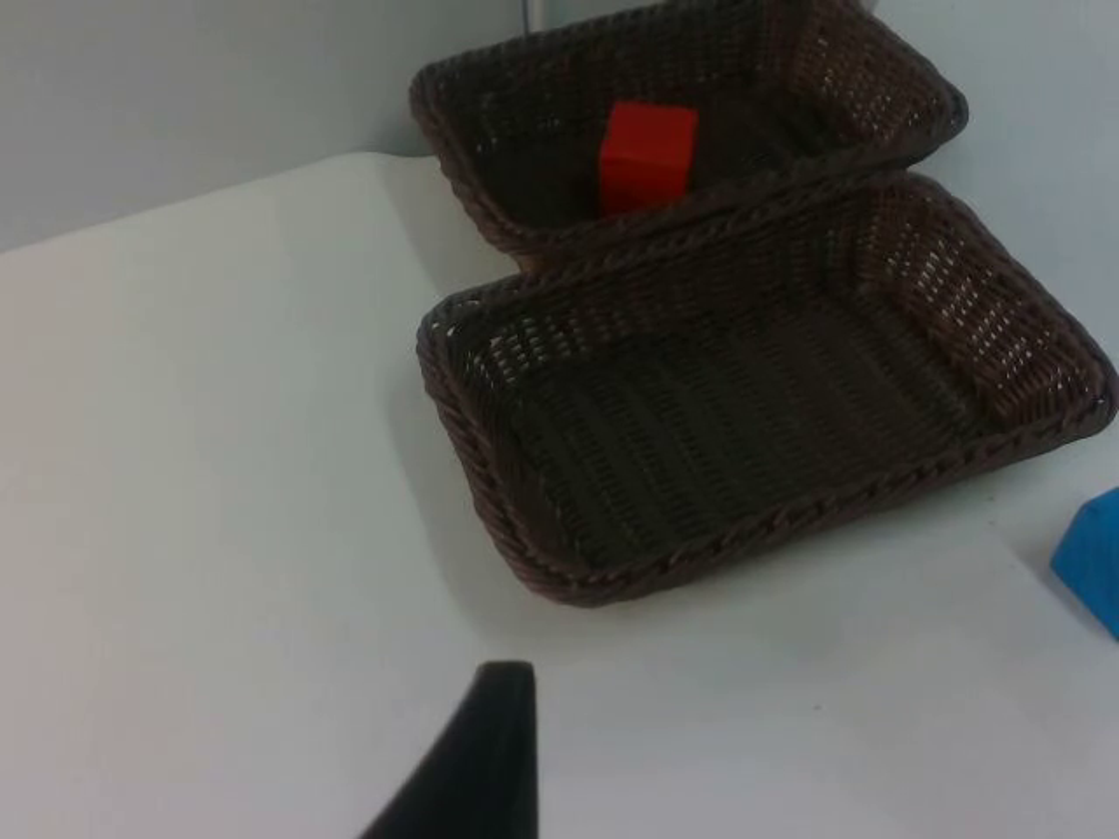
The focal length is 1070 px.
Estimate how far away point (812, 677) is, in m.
0.468
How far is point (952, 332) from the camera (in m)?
0.563
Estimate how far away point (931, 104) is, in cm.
62.5
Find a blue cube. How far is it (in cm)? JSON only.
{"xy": [1086, 560], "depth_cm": 47.3}
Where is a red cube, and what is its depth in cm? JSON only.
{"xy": [651, 138], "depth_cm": 60.3}
